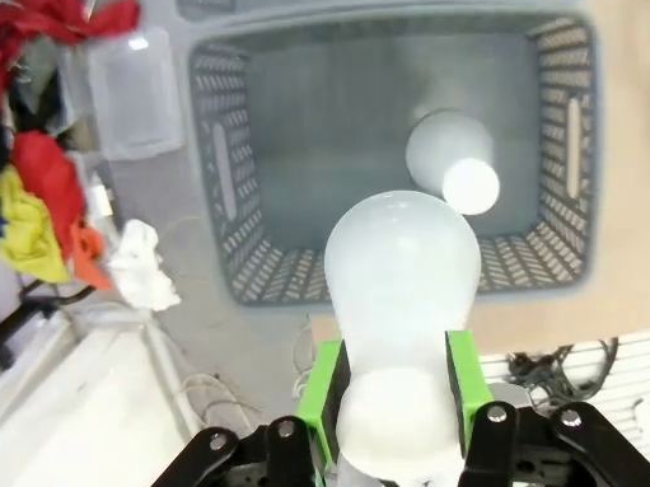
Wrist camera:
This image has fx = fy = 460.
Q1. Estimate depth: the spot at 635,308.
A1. 46.4 centimeters

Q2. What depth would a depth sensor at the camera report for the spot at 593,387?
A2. 65.1 centimeters

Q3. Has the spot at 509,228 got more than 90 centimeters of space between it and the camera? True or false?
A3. false

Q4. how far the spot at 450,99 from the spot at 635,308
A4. 33.7 centimeters

